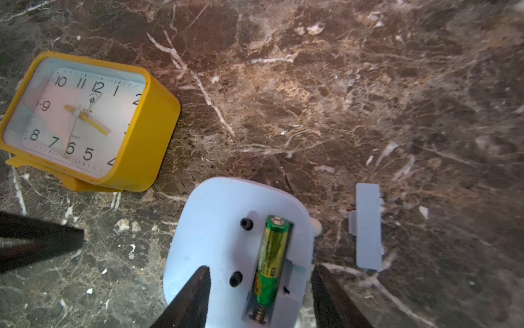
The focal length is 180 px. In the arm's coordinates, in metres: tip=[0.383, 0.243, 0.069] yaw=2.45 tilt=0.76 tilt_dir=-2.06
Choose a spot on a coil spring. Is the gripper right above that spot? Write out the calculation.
Coil spring: at (259, 315)
Where the gripper would land: (261, 272)
Error right in the picture ≈ -0.001 m
Error up in the picture ≈ -0.022 m
Picture right, in the arm's axes = (cos(yaw), sin(yaw)) = (cos(2.45), sin(2.45)) = (-0.770, 0.638)
Picture up, in the arm's axes = (-sin(yaw), cos(yaw)) = (-0.638, -0.770)
Move = error right × picture right + error up × picture up = -0.001 × (-0.770, 0.638) + (-0.022) × (-0.638, -0.770) = (0.015, 0.016) m
Goal = tip + move = (0.383, 0.243) + (0.015, 0.016) = (0.398, 0.259) m
Distance to move = √(0.015² + 0.016²) = 0.022 m
Lined up (within 0.02 m)? 0.022 ≥ 0.02, so no
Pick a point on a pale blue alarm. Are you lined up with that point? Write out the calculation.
Pale blue alarm: at (215, 227)
Where the gripper would land: (261, 272)
Error right in the picture ≈ -0.028 m
Error up in the picture ≈ 0.021 m
Picture right, in the arm's axes = (cos(yaw), sin(yaw)) = (cos(2.45), sin(2.45)) = (-0.770, 0.638)
Picture up, in the arm's axes = (-sin(yaw), cos(yaw)) = (-0.638, -0.770)
Move = error right × picture right + error up × picture up = -0.028 × (-0.770, 0.638) + 0.021 × (-0.638, -0.770) = (0.008, -0.034) m
Goal = tip + move = (0.383, 0.243) + (0.008, -0.034) = (0.391, 0.209) m
Distance to move = √(0.008² + (-0.034)²) = 0.035 m
Lined up (within 0.02 m)? 0.035 ≥ 0.02, so no
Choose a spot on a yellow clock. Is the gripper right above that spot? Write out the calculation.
Yellow clock: at (84, 119)
Where the gripper would land: (261, 272)
Error right in the picture ≈ -0.163 m
Error up in the picture ≈ 0.106 m
Picture right, in the arm's axes = (cos(yaw), sin(yaw)) = (cos(2.45), sin(2.45)) = (-0.770, 0.638)
Picture up, in the arm's axes = (-sin(yaw), cos(yaw)) = (-0.638, -0.770)
Move = error right × picture right + error up × picture up = -0.163 × (-0.770, 0.638) + 0.106 × (-0.638, -0.770) = (0.058, -0.186) m
Goal = tip + move = (0.383, 0.243) + (0.058, -0.186) = (0.441, 0.057) m
Distance to move = √(0.058² + (-0.186)²) = 0.195 m
Lined up (within 0.02 m)? 0.195 ≥ 0.02, so no
